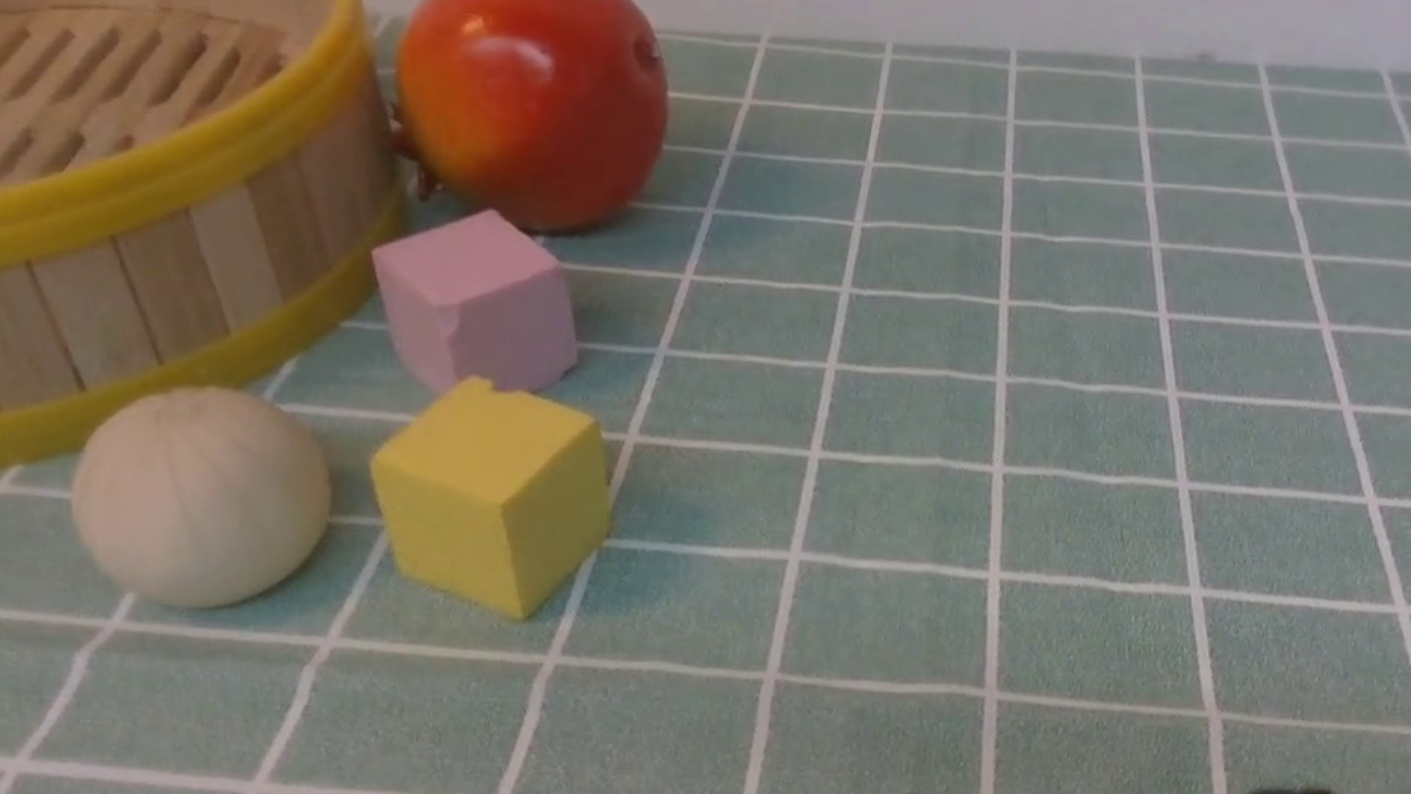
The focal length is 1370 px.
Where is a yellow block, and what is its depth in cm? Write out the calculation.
Location: (489, 472)
Opposite edges: (380, 450), (604, 537)
Apparent size = √((604 − 380)² + (537 − 450)²) = 240 px
Physical size ≈ 5.3 cm
Distance = focal length × physical size ÷ apparent size = 1370 × 5.3 ÷ 240 = 30.3 cm
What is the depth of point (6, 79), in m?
0.42
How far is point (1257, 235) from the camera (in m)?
0.45
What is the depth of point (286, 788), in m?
0.27
